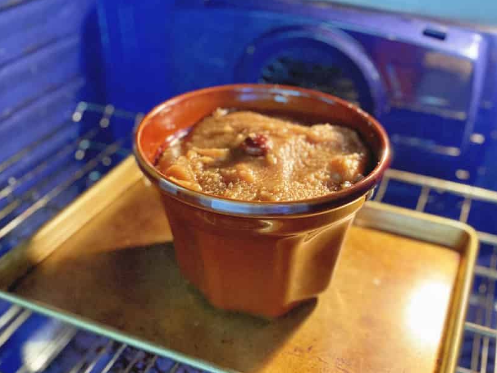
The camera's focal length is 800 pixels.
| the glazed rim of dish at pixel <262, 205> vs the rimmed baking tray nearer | The glazed rim of dish |
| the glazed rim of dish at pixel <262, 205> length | 16.0 centimeters |
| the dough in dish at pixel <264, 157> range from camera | 54.4 centimeters |
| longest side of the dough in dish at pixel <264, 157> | 14.2 centimeters |
